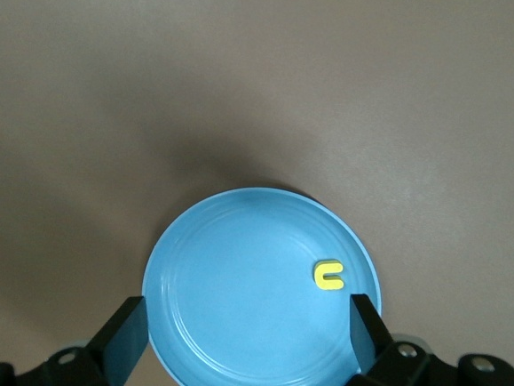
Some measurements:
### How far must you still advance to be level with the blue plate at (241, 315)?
~13.0cm

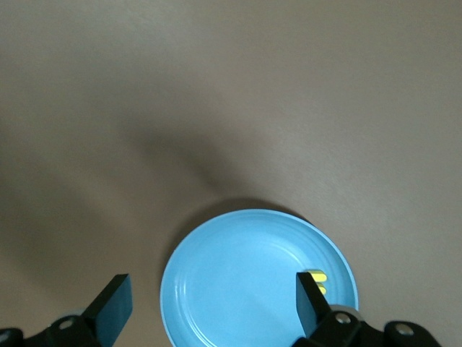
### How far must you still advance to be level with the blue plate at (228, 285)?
~12.6cm

